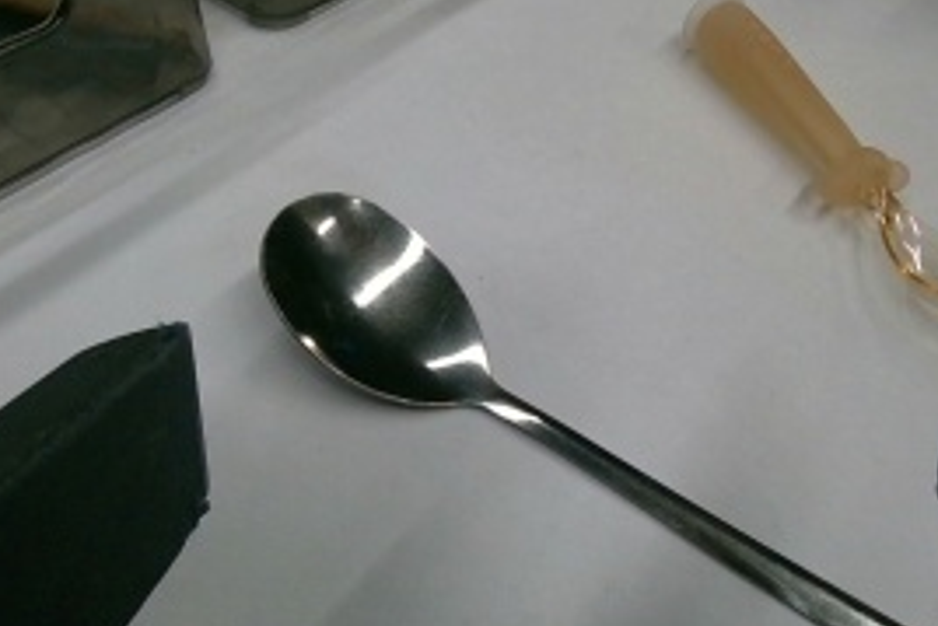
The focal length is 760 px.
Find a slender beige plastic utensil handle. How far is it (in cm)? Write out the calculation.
Location: (733, 43)
Endpoints: (766, 126), (810, 85)
Size in pixels = sqrt((810 - 766)^2 + (126 - 85)^2) = 60 px
Physical size ≈ 1.6 cm
Distance = focal length * physical size / size in pixels = 760 * 1.6 / 60 = 20.3 cm
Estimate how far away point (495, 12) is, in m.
0.24
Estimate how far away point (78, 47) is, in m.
0.17
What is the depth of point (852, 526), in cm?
14.2
